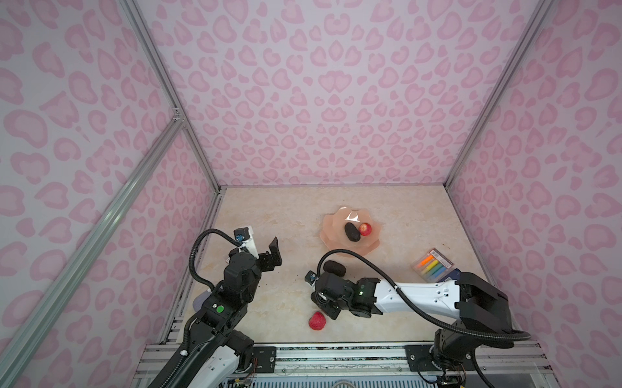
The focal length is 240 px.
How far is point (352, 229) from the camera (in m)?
1.029
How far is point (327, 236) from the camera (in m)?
1.005
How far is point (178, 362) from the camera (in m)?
0.448
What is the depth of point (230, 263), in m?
0.538
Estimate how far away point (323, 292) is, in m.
0.619
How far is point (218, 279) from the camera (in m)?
0.926
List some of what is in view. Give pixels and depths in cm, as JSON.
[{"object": "aluminium base rail", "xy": [389, 360], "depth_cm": 76.0}]
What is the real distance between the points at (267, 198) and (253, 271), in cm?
69.2
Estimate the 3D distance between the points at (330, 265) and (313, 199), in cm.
37.9
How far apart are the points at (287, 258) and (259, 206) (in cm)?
31.7
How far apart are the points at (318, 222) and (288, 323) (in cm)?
43.1
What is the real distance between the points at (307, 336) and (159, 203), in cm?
69.2
